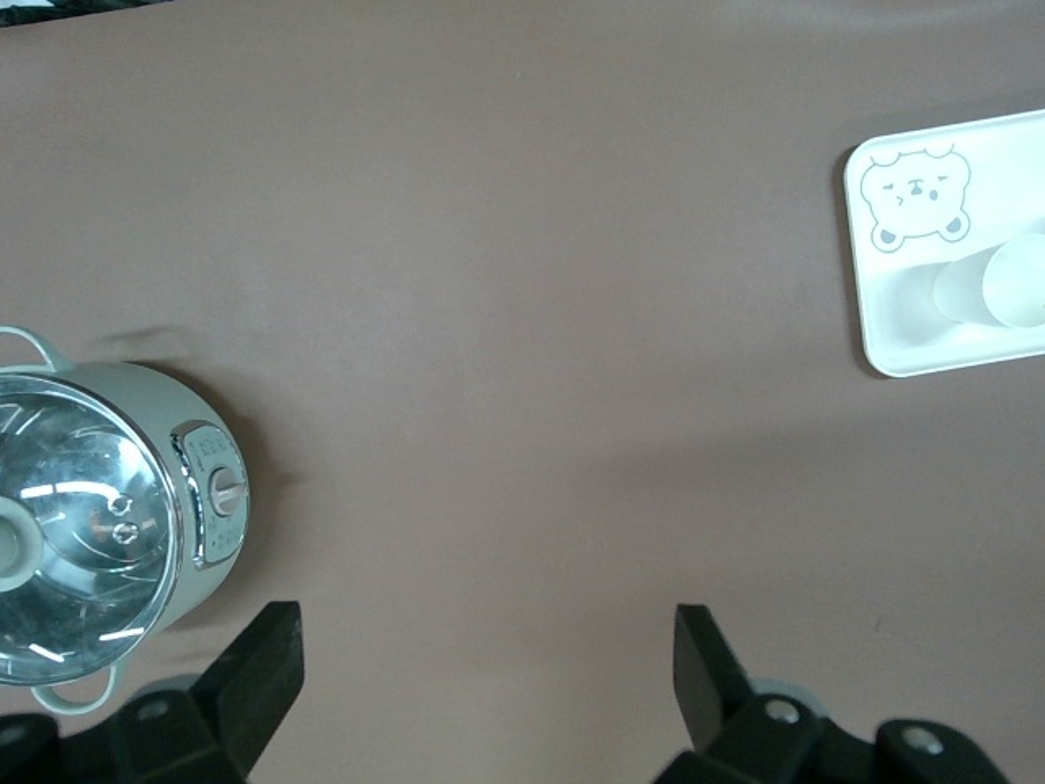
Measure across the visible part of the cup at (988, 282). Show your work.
Actual span ≈ 6.1 cm
Opposite edges: (988, 249), (988, 324)
Span in pixels = 324 - 249 = 75 px
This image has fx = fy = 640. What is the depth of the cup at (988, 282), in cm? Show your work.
Distance from the camera = focal length * actual span / span in pixels = 640 * 6.1 / 75 = 52.1 cm
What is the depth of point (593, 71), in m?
0.58
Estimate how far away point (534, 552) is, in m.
0.61
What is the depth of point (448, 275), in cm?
59.1
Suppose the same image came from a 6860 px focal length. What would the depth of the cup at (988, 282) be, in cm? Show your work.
Distance from the camera = focal length * actual span / span in pixels = 6860 * 6.1 / 75 = 557.9 cm
